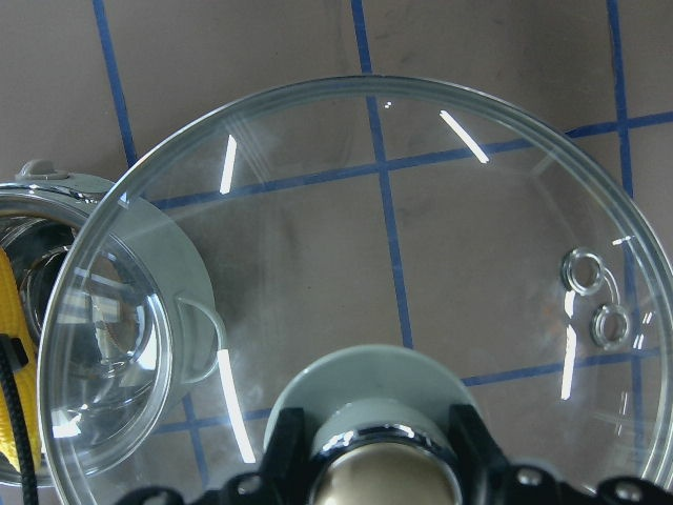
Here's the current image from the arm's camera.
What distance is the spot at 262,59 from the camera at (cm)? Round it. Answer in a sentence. From the lens, the spot at 262,59 is about 46 centimeters away.
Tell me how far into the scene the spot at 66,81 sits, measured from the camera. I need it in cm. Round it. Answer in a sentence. The depth of the spot at 66,81 is 47 centimeters.
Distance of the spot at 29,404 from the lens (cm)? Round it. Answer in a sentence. Measured from the camera, the spot at 29,404 is 37 centimeters away.
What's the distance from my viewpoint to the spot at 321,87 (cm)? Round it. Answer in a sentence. From where the picture was taken, the spot at 321,87 is about 18 centimeters away.
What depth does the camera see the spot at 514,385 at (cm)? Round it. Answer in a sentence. Relative to the camera, the spot at 514,385 sits at a depth of 48 centimeters.
